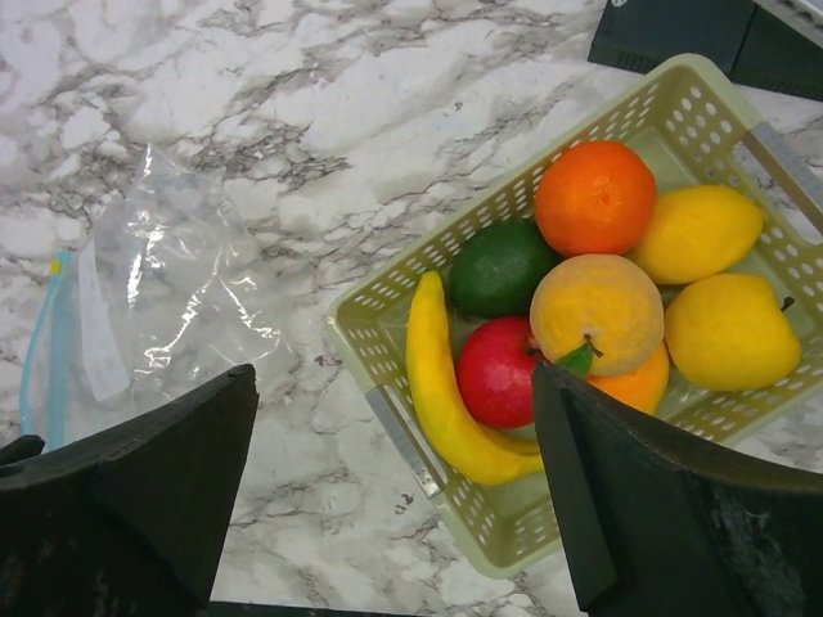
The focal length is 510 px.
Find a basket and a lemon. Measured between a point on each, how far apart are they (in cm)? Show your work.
Basket: at (684, 118), depth ≈ 34.3 cm
Lemon: at (704, 228), depth ≈ 32.1 cm
Difference in the image plane ≈ 7.9 cm
Depth difference = 34.3 − 32.1 = 2.2 cm
Distance = √(difference in the image plane² + depth difference²) = √(7.9² + 2.2²) = 8.2 cm
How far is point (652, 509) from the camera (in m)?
0.075
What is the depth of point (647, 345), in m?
0.286
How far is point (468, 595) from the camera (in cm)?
39.7
